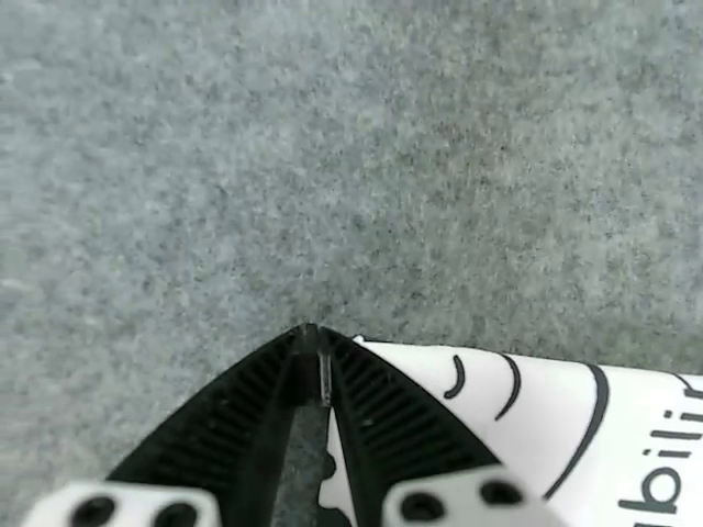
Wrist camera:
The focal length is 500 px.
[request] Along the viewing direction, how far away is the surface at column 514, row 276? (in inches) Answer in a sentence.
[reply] The depth of the surface at column 514, row 276 is 5.7 in.
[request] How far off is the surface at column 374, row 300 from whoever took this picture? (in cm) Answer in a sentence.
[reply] Looking through the camera, the surface at column 374, row 300 is about 13.5 cm away.
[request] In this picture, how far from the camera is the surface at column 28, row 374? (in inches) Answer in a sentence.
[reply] From the lens, the surface at column 28, row 374 is about 4.6 in away.
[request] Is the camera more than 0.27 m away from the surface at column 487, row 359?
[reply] nope
